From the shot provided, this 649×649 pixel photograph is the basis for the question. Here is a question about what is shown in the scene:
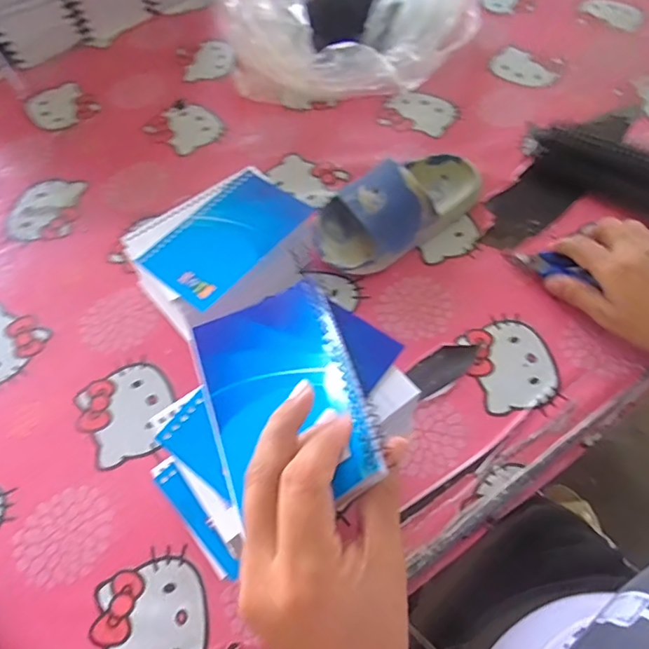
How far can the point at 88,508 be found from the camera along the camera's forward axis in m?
0.375

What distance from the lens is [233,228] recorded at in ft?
1.409

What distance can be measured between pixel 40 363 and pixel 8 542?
0.140 meters

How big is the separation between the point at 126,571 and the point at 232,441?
0.155 metres

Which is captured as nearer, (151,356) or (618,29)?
(151,356)

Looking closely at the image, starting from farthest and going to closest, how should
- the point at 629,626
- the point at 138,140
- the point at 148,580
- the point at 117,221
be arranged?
the point at 138,140 > the point at 117,221 > the point at 148,580 > the point at 629,626

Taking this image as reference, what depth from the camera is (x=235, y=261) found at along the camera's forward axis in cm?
41.2

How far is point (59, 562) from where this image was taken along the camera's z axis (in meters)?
0.357

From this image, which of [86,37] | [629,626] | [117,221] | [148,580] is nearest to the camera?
[629,626]

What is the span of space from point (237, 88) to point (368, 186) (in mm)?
247

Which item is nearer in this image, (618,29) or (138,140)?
(138,140)

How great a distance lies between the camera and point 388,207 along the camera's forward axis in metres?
0.449

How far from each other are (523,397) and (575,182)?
9.56 inches

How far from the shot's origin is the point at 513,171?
52.7 centimetres

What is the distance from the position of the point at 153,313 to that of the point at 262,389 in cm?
20.7

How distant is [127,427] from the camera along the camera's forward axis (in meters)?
0.404

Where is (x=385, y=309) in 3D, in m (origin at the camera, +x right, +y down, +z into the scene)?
(0.053, -0.013, 0.454)

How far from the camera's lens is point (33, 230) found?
1.678ft

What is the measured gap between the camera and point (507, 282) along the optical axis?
46.4 centimetres

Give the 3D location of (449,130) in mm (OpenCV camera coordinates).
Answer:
(136, -210, 565)

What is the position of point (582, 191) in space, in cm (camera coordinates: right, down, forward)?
(25.3, -13.0, 51.1)

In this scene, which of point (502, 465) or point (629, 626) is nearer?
point (629, 626)

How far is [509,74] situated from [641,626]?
0.590 metres
